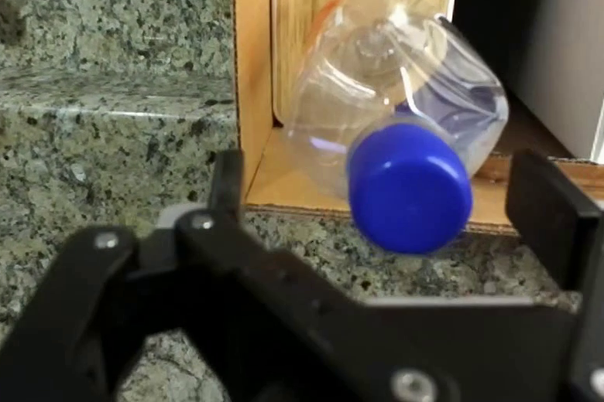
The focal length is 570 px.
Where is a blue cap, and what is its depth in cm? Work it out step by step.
Location: (410, 194)
Opposite edges: (406, 123), (413, 253)
Size in pixels = sqrt((413 - 406)^2 + (253 - 123)^2) = 130 px
Actual size: about 3.4 cm
Depth = focal length * actual size / size in pixels = 570 * 3.4 / 130 = 14.9 cm
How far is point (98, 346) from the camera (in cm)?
8.8
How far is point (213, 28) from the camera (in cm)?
48.3
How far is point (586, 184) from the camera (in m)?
0.257
